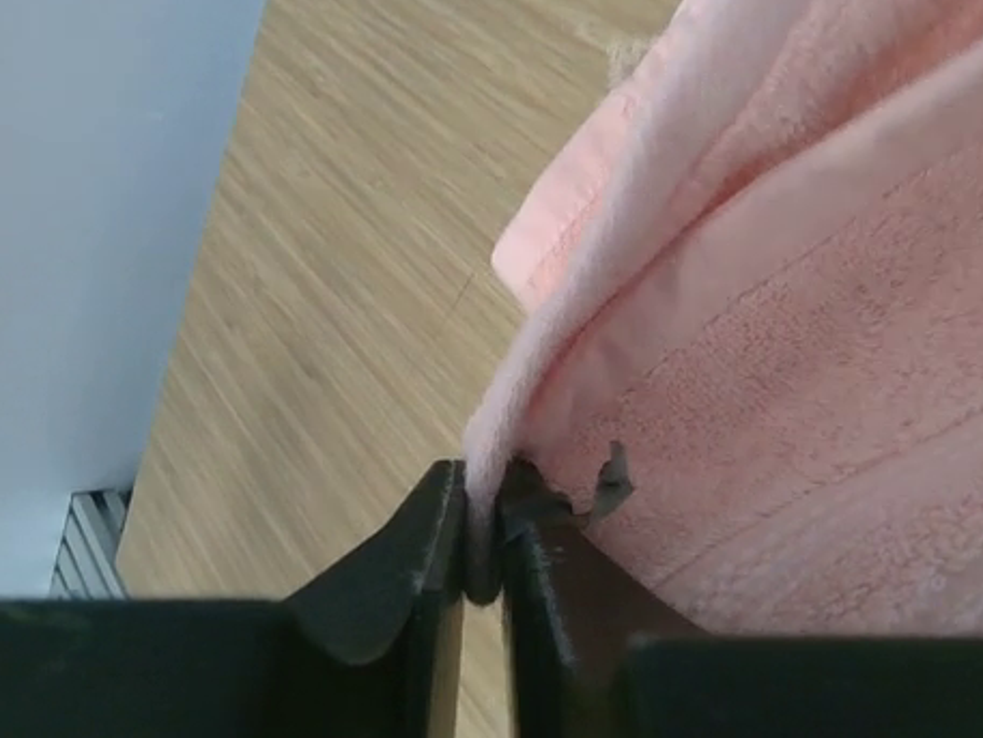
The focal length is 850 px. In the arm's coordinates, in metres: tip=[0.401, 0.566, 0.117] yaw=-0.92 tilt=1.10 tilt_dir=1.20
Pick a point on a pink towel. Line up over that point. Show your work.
Pink towel: at (850, 263)
Going straight down, the gripper lands at: (742, 453)
Offset right in the image ~ 0.042 m
Offset up in the image ~ 0.041 m
Image right, in the arm's axes = (cos(yaw), sin(yaw)) = (cos(-0.92), sin(-0.92)) = (0.606, -0.796)
Image up, in the arm's axes = (-sin(yaw), cos(yaw)) = (0.796, 0.606)
Move = offset right * image right + offset up * image up = 0.042 * (0.606, -0.796) + 0.041 * (0.796, 0.606) = (0.058, -0.009) m
Goal = tip + move = (0.401, 0.566) + (0.058, -0.009) = (0.459, 0.557) m
Length of the move = sqrt(0.058**2 + (-0.009)**2) = 0.059 m
Lined up already (within 0.02 m)? 0.059 >= 0.02, so no
